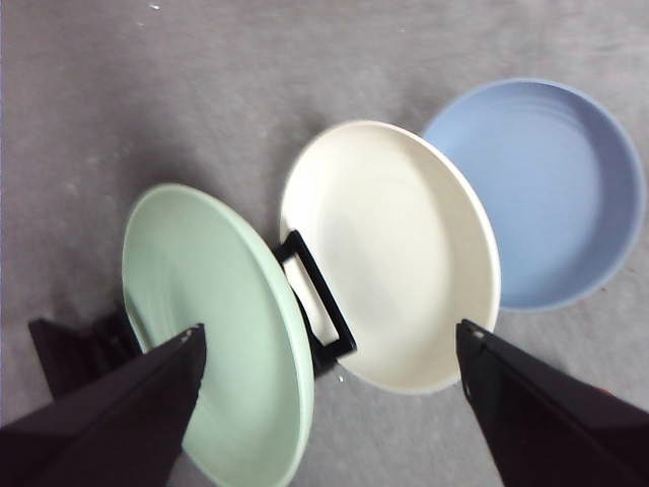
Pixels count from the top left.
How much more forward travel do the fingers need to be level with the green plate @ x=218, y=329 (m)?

Around 0.154 m forward.

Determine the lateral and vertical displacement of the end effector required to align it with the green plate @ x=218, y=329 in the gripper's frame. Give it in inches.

You'd move 3.0 in to the left and 3.5 in down.

